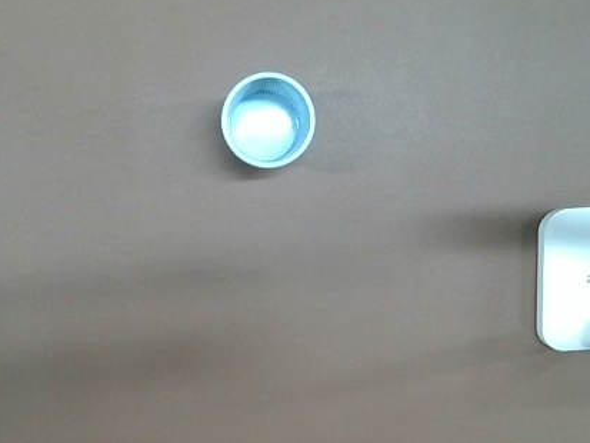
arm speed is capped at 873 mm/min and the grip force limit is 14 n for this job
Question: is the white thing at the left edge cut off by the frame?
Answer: it's at the right edge, and yes

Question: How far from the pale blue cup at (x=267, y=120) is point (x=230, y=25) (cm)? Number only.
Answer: 11.2

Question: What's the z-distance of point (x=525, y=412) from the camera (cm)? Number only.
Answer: 68.6

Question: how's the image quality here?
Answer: it's a bit soft and grainy, with the bright white areas looking washed out.

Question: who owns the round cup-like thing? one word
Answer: unknown

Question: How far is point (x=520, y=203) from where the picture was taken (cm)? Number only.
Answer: 66.5

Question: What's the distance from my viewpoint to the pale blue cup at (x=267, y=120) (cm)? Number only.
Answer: 62.3

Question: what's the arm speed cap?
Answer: 873 mm/min

